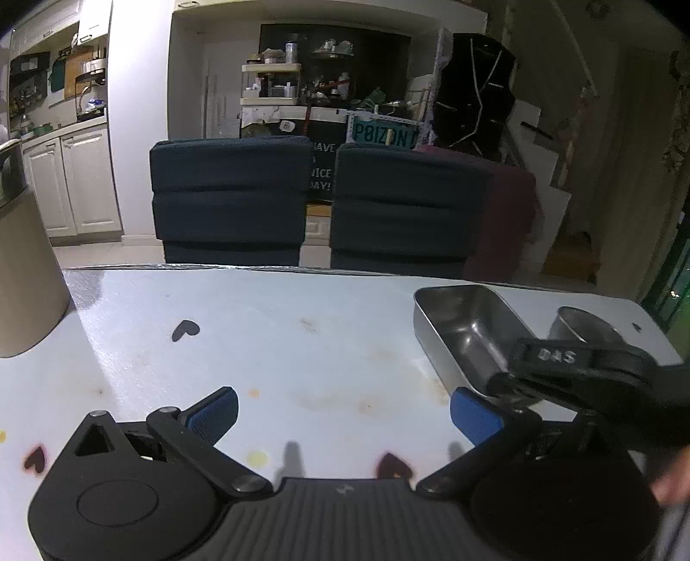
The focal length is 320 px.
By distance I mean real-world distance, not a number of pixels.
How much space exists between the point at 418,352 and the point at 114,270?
0.40m

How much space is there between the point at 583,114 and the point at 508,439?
2327 millimetres

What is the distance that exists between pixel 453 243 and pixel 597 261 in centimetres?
223.6

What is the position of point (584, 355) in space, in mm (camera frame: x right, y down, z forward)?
(125, 22, 133)

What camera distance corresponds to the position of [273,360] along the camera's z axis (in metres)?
0.28

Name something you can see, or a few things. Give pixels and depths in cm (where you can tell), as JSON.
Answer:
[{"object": "beige bin", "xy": [26, 276]}, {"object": "round steel bowl", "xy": [578, 324], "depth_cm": 31.4}]

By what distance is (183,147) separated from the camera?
1.846 feet

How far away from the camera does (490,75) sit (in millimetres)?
1213

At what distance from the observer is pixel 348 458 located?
0.696 feet

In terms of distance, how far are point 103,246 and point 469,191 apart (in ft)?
7.16

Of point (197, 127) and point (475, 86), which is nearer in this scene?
point (475, 86)

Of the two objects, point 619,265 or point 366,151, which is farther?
point 619,265

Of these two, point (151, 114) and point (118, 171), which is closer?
point (151, 114)

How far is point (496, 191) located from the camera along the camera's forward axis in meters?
1.54

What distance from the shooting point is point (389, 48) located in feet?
4.83

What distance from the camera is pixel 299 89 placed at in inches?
57.26

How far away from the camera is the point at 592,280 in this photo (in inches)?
83.70

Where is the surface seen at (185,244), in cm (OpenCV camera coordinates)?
(-39.9, -17.5, 72.2)
